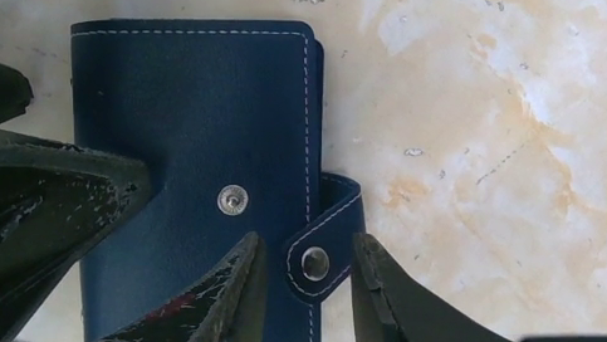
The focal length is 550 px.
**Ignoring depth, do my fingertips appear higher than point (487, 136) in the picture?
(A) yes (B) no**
(B)

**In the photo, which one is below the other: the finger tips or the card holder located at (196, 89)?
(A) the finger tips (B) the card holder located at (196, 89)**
(A)

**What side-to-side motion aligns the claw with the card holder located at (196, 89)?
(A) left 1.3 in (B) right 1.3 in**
(A)

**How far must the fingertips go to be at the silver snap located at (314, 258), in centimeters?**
1.2 cm

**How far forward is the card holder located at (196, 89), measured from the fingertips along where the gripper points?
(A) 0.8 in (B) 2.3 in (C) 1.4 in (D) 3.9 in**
(C)

